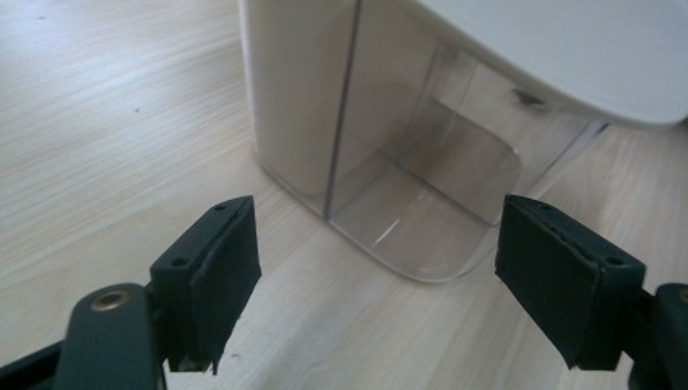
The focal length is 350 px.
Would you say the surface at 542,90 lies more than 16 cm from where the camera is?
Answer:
no
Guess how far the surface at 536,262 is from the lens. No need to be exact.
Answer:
8 cm
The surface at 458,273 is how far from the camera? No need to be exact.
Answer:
18 cm
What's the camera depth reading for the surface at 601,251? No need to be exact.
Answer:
7 cm
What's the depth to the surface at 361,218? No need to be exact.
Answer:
19 cm
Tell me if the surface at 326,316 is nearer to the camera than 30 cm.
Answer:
yes
